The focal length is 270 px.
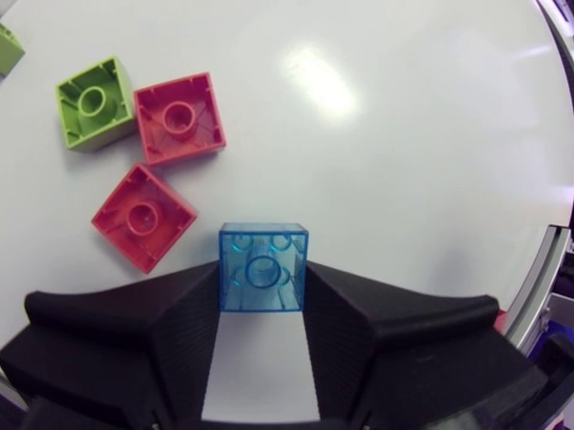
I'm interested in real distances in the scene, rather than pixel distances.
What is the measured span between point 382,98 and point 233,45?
0.087 m

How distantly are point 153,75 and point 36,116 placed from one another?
0.234 feet

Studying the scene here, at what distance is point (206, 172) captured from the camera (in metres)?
0.118

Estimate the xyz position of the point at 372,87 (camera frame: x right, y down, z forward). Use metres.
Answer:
(0.050, -0.071, 0.138)

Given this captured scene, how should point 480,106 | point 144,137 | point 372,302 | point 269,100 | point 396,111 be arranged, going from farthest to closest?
1. point 480,106
2. point 396,111
3. point 269,100
4. point 144,137
5. point 372,302

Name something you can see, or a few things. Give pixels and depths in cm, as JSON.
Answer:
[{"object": "blue brick", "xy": [263, 253], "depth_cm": 9.7}]

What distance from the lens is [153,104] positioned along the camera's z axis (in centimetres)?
9.4

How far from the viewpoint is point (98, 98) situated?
8.6 centimetres

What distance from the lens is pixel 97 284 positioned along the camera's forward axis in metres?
0.108

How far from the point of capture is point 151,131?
0.311 ft

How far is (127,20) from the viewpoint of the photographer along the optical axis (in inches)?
3.82

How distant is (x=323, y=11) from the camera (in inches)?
4.93

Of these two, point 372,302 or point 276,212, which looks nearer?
point 372,302

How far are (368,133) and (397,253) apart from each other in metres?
0.072

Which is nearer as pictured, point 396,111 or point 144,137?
point 144,137

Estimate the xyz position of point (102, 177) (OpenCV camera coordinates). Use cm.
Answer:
(-8.6, -1.6, 10.5)

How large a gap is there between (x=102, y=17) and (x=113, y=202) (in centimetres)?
10.8

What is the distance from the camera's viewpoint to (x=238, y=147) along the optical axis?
0.121 metres
